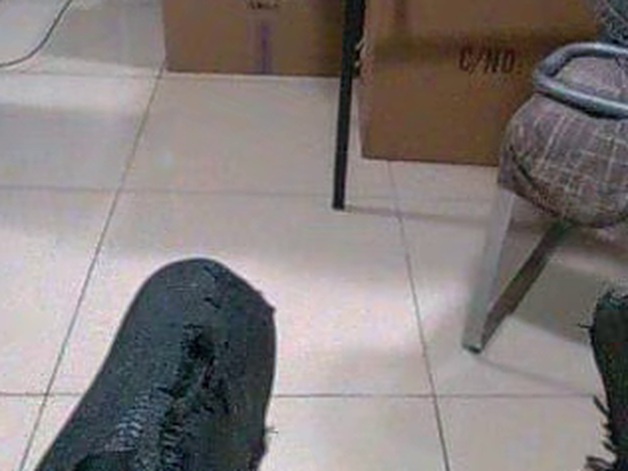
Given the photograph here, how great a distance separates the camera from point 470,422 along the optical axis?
111.2cm

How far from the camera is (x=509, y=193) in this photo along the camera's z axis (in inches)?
41.24

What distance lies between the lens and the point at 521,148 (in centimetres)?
98.8

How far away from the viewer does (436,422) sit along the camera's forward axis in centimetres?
111.2

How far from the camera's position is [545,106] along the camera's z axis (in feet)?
3.289

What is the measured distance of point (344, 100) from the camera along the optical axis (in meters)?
1.432

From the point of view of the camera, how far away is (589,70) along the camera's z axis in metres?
1.100

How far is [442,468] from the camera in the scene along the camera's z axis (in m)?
1.050

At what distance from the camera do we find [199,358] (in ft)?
0.257
